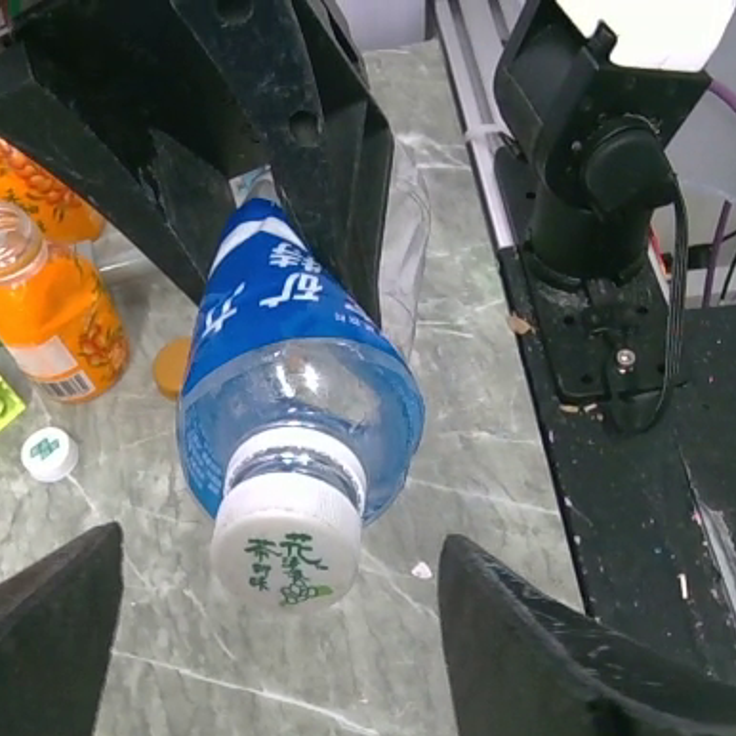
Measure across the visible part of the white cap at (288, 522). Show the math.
True span ≈ 3.7 cm
Opposite edges: (277, 607), (302, 429)
Span in the image = √((302 − 277)² + (607 − 429)²) = 180 px
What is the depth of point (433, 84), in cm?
54.6
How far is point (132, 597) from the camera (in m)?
0.386
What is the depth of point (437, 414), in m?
0.412
